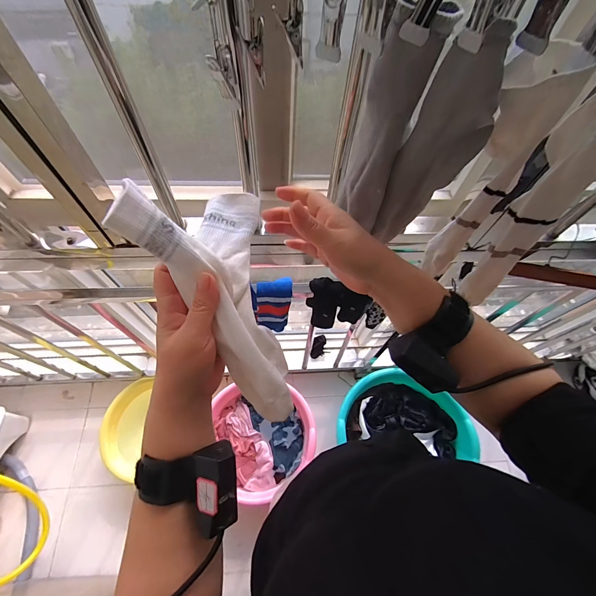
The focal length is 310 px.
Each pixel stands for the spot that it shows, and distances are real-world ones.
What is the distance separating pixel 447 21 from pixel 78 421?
1723 millimetres

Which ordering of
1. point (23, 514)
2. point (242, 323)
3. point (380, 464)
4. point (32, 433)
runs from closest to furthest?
point (242, 323), point (380, 464), point (23, 514), point (32, 433)

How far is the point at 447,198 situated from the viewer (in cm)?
57.9

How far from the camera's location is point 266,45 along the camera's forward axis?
36.4 cm

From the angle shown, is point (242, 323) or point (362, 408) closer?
point (242, 323)

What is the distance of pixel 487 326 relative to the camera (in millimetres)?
339

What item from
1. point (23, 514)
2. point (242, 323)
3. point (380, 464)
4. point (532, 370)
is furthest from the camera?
point (23, 514)

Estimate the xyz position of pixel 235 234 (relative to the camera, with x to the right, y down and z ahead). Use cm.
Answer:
(-6.0, -6.1, 29.8)

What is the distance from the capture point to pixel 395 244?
55.3 centimetres

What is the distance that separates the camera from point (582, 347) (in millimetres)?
1385

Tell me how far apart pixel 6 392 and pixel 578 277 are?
2.078 metres

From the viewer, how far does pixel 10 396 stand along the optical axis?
1400mm

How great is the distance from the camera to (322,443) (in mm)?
1370

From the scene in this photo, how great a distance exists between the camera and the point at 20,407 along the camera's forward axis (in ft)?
4.499

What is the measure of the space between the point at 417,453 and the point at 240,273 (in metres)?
0.303

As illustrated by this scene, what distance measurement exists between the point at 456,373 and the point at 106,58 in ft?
1.484

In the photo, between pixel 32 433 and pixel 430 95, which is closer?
pixel 430 95

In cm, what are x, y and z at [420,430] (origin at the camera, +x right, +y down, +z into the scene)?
(50.2, 54.3, 128.9)

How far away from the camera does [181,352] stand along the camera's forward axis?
0.833 feet

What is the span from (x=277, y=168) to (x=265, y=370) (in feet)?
1.236

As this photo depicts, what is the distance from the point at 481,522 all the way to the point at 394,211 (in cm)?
31.8

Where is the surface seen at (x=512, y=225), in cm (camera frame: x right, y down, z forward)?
(20.5, -6.9, 30.0)

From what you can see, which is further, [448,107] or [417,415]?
[417,415]
